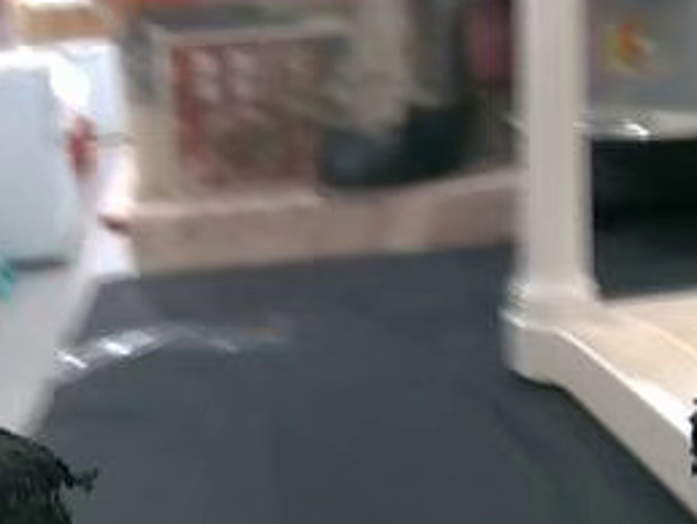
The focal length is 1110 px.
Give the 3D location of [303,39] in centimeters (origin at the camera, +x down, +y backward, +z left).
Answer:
(-24.8, -127.2, 5.3)

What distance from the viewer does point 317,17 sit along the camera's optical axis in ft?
4.17

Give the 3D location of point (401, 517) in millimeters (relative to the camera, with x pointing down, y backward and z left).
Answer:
(122, -521, -24)

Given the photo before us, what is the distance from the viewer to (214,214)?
127.9 centimetres

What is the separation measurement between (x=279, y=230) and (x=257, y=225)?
0.084 ft

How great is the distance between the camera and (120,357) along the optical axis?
30.66 inches

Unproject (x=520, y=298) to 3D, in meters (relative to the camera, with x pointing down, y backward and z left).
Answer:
(0.022, -0.665, -0.101)

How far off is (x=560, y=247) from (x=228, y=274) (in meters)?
0.39

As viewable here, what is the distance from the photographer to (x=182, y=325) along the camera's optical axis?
840mm

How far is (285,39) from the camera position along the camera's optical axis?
1.27 metres

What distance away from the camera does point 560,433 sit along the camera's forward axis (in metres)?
0.60

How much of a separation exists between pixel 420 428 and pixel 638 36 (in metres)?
0.57

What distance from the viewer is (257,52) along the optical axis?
1272mm

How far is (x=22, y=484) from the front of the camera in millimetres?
90

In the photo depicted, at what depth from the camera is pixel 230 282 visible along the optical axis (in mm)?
946
